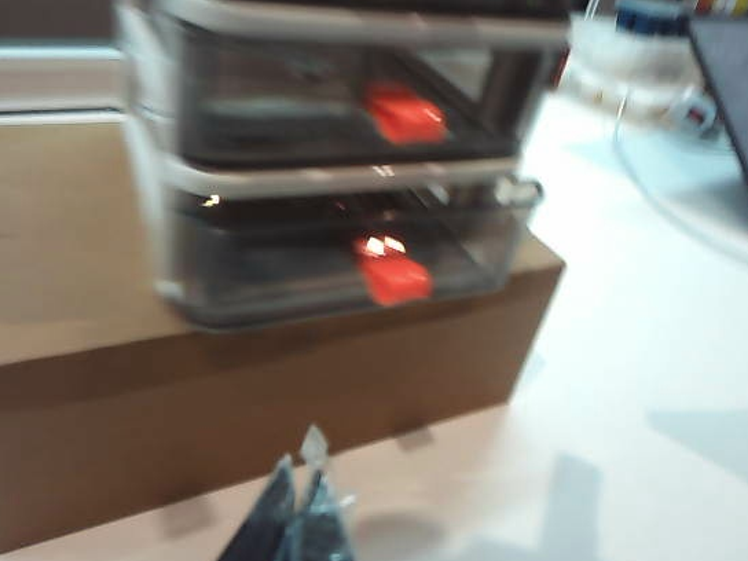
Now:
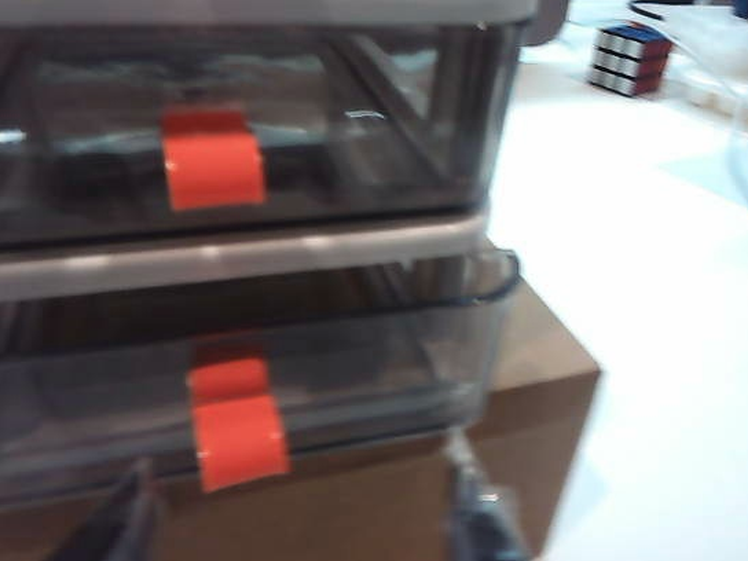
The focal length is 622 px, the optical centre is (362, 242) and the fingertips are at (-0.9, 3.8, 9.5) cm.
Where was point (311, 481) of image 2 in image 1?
[391, 331]
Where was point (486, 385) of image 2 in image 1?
[506, 269]
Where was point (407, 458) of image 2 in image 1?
[449, 318]
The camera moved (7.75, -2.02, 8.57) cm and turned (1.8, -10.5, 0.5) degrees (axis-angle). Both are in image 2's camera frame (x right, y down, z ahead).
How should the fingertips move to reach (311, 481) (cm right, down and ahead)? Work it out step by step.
In image 1: (391, 331)
Lens distortion: small
Corrected for the turn = (391, 331) rotated by (-1.8, 10.5, -0.5) degrees = (509, 353)
Parallax in x = 509 − 311 = 198 px
Pixels from centre = 509 − 362 = 147 px
Depth = (focal length × move right − pixels from centre × move ahead) ÷ parallax = (622 × 7.75 − 147 × 8.57) ÷ 198 = (4820.5 − 1259.79) ÷ 198 = 3560.71 ÷ 198 = 18.0 cm
Right of the camera = (x − centre x) × depth ÷ focal length = (311 − 362) × 18.0 ÷ 622 = -1.5 cm
Down from the camera = (y − centre y) × depth ÷ focal length = (481 − 242) × 18.0 ÷ 622 = 6.9 cm
Offset = (right, down, depth) − fingertips = (-1.5, 6.9, 18.0) − (-0.9, 3.8, 9.5) = (-0.6, 3.1, 8.5) cm
Between the fingers? no
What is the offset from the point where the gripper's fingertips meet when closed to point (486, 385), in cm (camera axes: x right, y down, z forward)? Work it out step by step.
In image 1: (506, 269)
Lens distortion: small
Corrected for the turn = (506, 269) rotated by (-1.8, 10.5, -0.5) degrees = (634, 289)
Parallax in x = 634 − 486 = 148 px
Pixels from centre = 634 − 362 = 272 px
Depth = (focal length × move right − pixels from centre × move ahead) ÷ parallax = (622 × 7.75 − 272 × 8.57) ÷ 148 = (4820.5 − 2331.04) ÷ 148 = 2489.46 ÷ 148 = 16.8 cm
Right of the camera = (x − centre x) × depth ÷ focal length = (486 − 362) × 16.8 ÷ 622 = 3.3 cm
Down from the camera = (y − centre y) × depth ÷ focal length = (385 − 242) × 16.8 ÷ 622 = 3.9 cm
Offset = (right, down, depth) − fingertips = (3.3, 3.9, 16.8) − (-0.9, 3.8, 9.5) = (4.2, 0.1, 7.3) cm
Between the fingers? no
